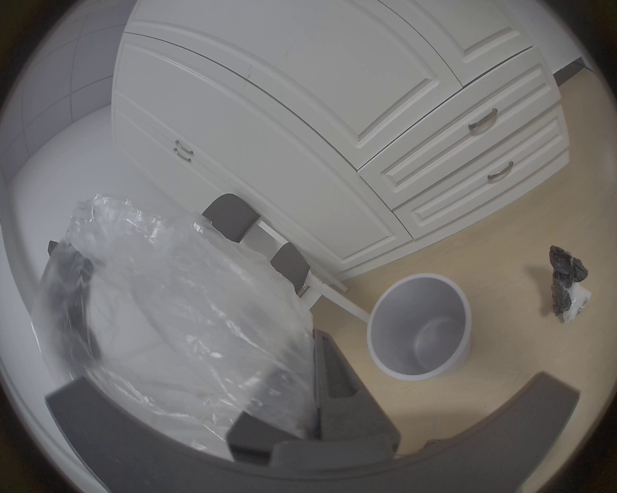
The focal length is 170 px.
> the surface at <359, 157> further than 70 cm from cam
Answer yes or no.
No
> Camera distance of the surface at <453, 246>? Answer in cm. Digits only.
51
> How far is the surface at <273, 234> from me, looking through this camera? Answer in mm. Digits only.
715
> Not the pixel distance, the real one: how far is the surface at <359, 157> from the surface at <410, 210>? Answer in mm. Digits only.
257
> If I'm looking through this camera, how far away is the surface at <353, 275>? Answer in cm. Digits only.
89
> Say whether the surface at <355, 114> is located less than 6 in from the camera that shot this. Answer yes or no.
No
